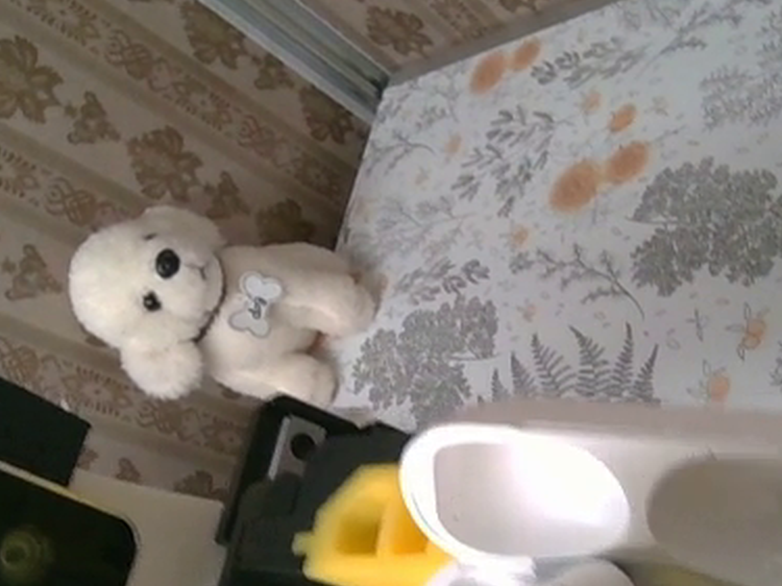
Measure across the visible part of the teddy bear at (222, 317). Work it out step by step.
Physical span ≈ 20.2 cm
Opposite edges: (69, 275), (314, 343)
Apparent span = sqrt((314 - 69)^2 + (343 - 275)^2) = 254 px
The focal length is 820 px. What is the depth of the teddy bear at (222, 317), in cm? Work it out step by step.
Depth = focal length * physical span / apparent span = 820 * 20.2 / 254 = 65.2 cm
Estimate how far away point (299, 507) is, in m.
0.146
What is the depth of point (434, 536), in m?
0.107
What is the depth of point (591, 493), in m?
0.094
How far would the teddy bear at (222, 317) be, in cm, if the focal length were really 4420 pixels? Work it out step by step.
Depth = focal length * physical span / apparent span = 4420 * 20.2 / 254 = 351.5 cm
